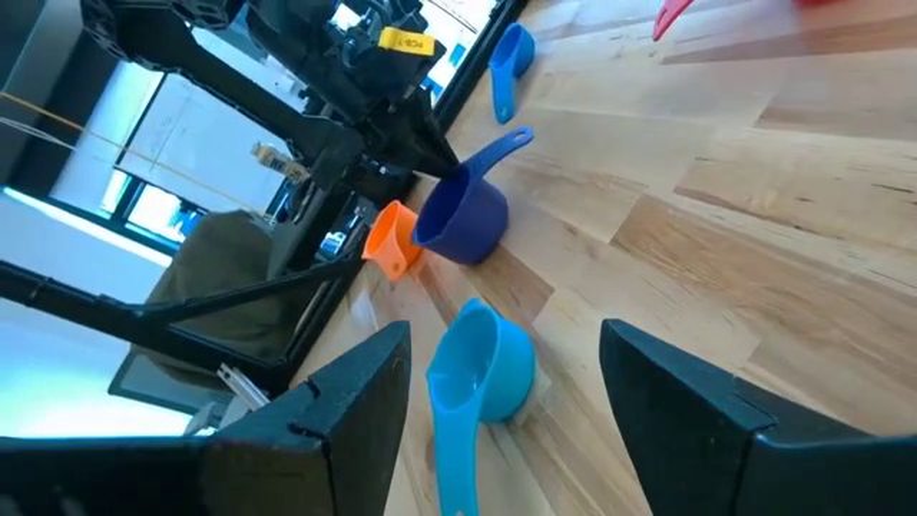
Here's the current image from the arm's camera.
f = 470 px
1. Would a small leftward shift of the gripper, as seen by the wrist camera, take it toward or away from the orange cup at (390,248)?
Toward.
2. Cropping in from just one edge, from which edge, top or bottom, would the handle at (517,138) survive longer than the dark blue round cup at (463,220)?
Bottom.
